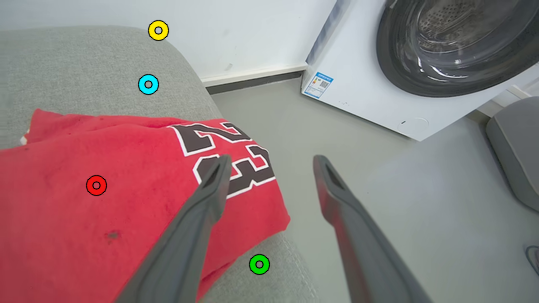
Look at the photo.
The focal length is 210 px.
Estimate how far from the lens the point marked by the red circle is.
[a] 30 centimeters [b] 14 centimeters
b
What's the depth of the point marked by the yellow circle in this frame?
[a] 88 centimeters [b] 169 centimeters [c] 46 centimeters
c
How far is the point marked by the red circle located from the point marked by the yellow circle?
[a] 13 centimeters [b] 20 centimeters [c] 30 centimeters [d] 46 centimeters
d
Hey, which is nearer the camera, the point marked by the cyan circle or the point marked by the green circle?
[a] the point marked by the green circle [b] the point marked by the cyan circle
a
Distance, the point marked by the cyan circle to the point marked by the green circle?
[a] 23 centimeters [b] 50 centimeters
a
